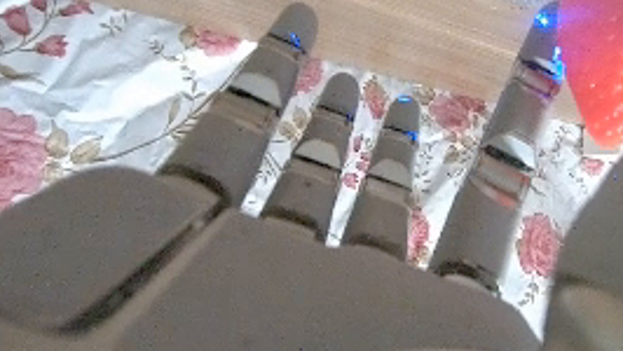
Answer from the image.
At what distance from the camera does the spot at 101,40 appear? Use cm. The depth of the spot at 101,40 is 52.0 centimeters.
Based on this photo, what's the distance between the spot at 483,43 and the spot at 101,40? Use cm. A straight line from the spot at 483,43 to the spot at 101,40 would be 35.0 centimeters long.
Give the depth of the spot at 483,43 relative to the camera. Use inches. The camera sees the spot at 483,43 at a depth of 18.4 inches.
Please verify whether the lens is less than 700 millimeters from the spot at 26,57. Yes.
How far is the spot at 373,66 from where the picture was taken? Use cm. The spot at 373,66 sits 59.0 centimeters from the camera.
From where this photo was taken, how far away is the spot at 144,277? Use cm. In this image, the depth of the spot at 144,277 is roughly 6.8 centimeters.
